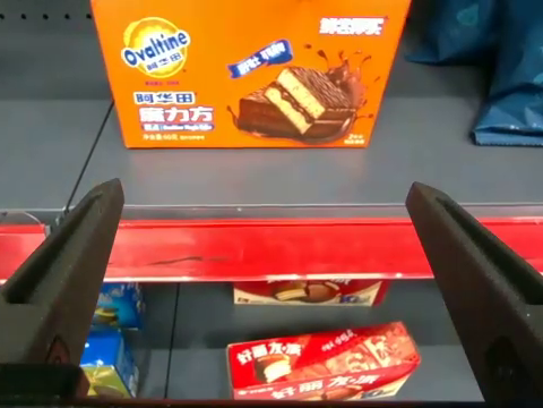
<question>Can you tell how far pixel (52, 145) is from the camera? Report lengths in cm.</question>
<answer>26.0 cm</answer>
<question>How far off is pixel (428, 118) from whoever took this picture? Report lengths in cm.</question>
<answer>31.7 cm</answer>
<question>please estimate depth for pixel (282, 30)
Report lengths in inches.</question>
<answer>8.6 in</answer>
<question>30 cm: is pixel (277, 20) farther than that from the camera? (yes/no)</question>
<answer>no</answer>
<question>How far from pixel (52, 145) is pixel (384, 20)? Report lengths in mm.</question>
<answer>241 mm</answer>
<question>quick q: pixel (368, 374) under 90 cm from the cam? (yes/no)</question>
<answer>yes</answer>
